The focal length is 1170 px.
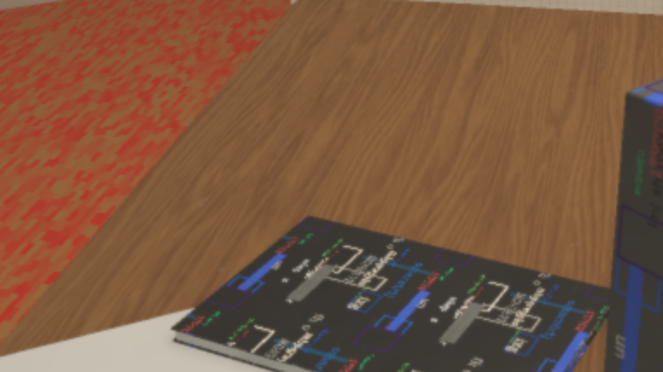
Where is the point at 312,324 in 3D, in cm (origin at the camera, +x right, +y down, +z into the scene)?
(-1.1, 7.8, 66.4)

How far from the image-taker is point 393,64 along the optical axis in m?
1.04

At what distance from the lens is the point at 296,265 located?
72.2 centimetres

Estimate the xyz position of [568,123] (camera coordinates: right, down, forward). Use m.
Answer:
(0.186, -0.050, 0.912)

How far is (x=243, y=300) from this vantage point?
2.267ft

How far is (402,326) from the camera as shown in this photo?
657 millimetres

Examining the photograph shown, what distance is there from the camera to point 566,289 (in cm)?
68.0

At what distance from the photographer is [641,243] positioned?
1.581 feet

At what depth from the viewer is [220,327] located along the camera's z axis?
0.67 m

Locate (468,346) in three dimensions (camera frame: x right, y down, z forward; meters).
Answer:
(0.074, 0.088, 0.635)

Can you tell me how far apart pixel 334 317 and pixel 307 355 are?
3.9cm

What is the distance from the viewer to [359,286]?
0.70 metres

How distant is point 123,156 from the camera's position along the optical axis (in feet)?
8.72
